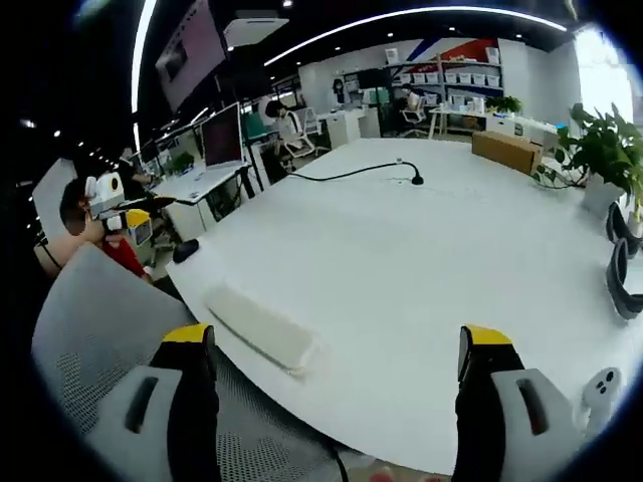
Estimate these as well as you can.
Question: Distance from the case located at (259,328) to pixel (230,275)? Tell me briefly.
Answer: Pixel (230,275) and the case located at (259,328) are 6.7 inches apart.

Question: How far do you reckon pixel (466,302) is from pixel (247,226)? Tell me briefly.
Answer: Between pixel (466,302) and pixel (247,226), the distance is 22.1 inches.

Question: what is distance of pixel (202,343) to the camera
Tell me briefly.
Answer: The range from the camera to pixel (202,343) is 2.8 inches.

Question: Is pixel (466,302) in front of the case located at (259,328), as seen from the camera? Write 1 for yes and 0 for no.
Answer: 1

